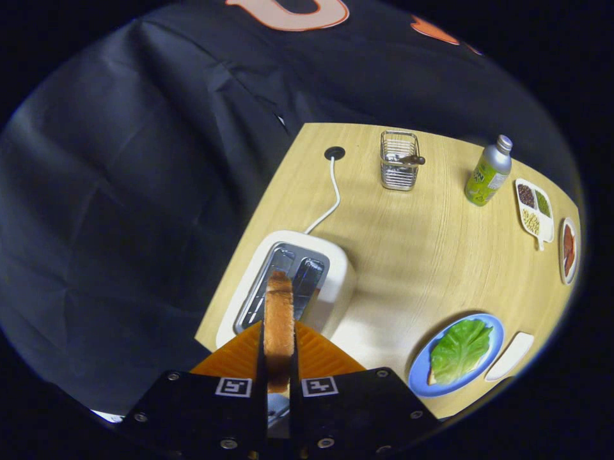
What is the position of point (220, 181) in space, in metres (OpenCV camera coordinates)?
(-0.336, -0.227, 0.759)

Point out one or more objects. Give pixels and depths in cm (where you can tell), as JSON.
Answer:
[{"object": "small white dish", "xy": [510, 355]}, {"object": "blue plate", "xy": [419, 370], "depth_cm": 24.3}, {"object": "white toaster", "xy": [334, 284], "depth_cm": 22.8}, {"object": "green bottle", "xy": [488, 170]}, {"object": "leafy greens", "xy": [462, 348]}, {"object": "wire basket", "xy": [400, 161]}]

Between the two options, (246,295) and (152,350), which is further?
(152,350)

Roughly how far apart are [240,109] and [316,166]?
46.4cm

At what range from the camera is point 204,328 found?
438 mm

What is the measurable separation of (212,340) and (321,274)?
15.46 inches

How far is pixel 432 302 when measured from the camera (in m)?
0.308

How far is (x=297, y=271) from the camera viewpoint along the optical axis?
0.253 metres

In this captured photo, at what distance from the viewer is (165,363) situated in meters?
0.503

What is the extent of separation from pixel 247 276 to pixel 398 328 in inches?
11.03

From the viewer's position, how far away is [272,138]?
33.57 inches

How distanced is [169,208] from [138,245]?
172mm

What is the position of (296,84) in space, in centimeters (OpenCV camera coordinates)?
(-1.3, -63.2, 60.9)

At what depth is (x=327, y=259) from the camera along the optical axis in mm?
243

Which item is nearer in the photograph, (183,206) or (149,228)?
(149,228)

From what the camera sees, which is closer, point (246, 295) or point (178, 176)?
point (246, 295)

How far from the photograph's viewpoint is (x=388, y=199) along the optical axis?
424 millimetres

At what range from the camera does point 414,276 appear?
34.2 cm
